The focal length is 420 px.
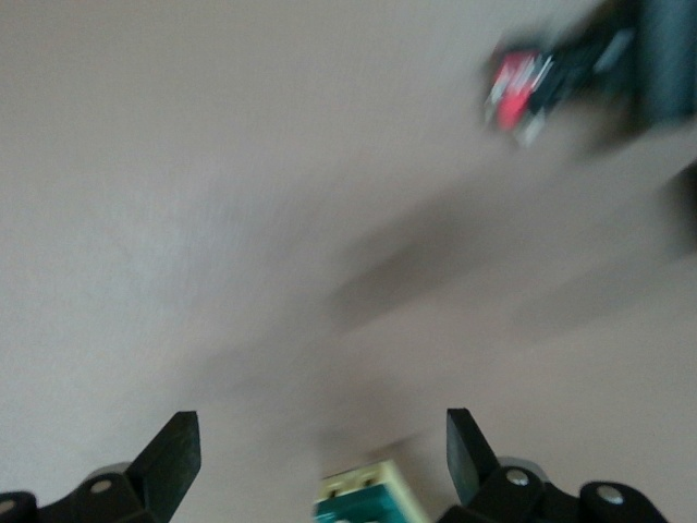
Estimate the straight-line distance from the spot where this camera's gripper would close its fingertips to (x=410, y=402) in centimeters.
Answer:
7.0

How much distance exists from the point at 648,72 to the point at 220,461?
0.277 meters

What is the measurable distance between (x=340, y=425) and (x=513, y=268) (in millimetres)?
124

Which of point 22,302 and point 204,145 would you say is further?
point 22,302

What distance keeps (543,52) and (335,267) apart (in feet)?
0.392

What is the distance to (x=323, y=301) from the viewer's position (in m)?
0.208

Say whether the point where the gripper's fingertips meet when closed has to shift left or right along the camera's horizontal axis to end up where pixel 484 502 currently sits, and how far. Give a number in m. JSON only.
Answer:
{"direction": "right", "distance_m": 0.040}

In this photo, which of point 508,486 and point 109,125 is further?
point 109,125

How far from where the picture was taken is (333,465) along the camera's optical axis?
0.240 meters

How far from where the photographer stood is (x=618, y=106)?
158 mm

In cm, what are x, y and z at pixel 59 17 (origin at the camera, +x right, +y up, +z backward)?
(-12.9, 10.8, -18.4)

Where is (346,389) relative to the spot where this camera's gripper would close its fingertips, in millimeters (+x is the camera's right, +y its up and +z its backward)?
(9, -7, -58)

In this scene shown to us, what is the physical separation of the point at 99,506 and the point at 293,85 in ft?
0.517

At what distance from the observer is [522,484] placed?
10.0cm

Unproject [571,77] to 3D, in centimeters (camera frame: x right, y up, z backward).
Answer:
(7.4, 6.3, -14.1)

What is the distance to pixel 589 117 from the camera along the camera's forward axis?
0.162 m

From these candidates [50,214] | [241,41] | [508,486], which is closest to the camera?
[508,486]

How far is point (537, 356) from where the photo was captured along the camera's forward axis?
0.653 ft

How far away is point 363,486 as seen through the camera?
0.224 m

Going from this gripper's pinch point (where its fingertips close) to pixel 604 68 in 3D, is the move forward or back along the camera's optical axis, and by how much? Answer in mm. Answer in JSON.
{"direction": "back", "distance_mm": 27}

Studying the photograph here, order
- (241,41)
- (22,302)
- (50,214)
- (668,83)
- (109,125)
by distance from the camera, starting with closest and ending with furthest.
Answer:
(668,83) → (241,41) → (109,125) → (50,214) → (22,302)

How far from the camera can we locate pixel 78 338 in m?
0.240

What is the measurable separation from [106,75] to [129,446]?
0.703 ft

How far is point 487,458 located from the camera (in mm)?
115

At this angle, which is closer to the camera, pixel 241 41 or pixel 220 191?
pixel 241 41

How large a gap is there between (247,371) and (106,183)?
11.9 cm

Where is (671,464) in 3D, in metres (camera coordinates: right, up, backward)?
(0.158, -0.099, -0.206)
